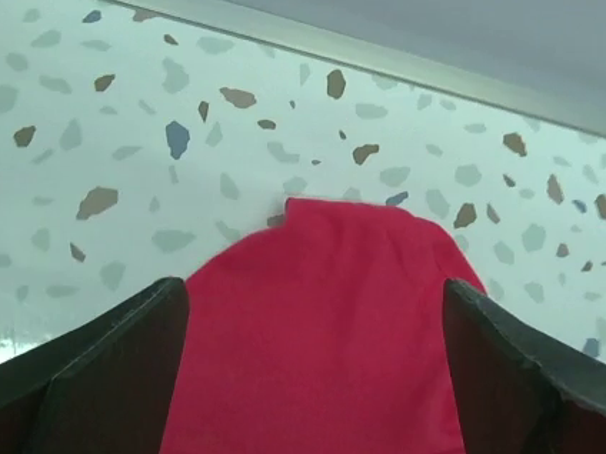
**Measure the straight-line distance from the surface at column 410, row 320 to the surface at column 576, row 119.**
21.4cm

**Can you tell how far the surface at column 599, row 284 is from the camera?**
34.9cm

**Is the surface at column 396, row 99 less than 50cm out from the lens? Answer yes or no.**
Yes

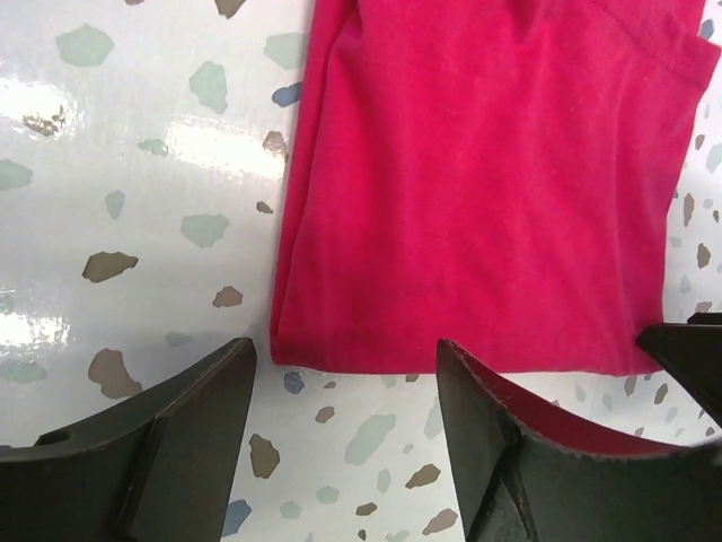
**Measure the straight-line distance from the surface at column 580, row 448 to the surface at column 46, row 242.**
14.5cm

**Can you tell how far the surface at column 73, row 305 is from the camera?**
13.3cm

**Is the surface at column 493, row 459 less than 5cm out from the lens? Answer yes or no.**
No

